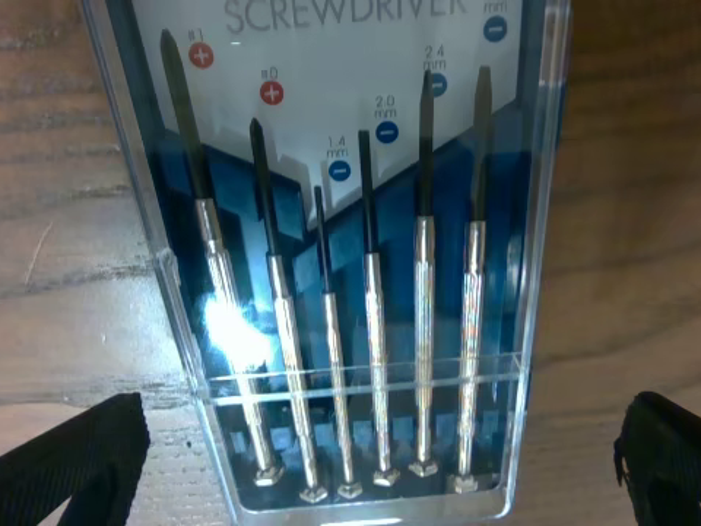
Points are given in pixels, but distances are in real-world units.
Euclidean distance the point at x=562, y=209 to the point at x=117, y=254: 0.095 m
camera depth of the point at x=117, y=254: 0.101 m
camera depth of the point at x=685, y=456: 0.074 m
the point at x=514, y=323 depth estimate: 0.102 m
